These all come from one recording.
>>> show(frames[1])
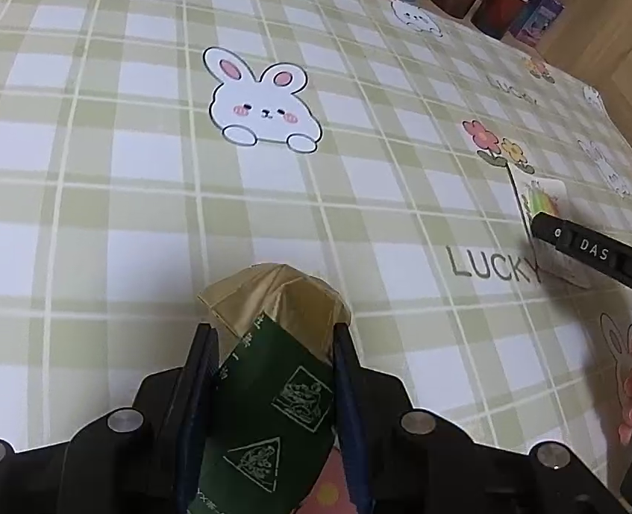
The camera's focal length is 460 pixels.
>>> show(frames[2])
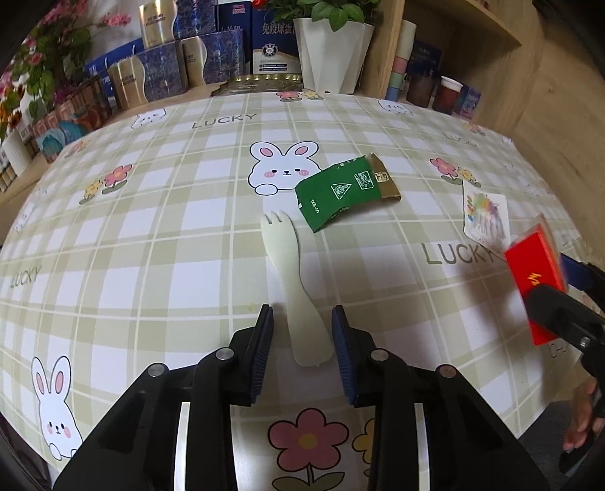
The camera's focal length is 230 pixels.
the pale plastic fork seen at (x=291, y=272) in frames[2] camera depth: 14.9cm
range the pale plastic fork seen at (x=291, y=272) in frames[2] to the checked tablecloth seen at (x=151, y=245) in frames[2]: 11.1cm
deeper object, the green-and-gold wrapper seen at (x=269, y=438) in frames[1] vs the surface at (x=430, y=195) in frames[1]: The surface at (x=430, y=195) in frames[1]
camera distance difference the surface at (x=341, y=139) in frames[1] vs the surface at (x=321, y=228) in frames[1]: 4.8cm
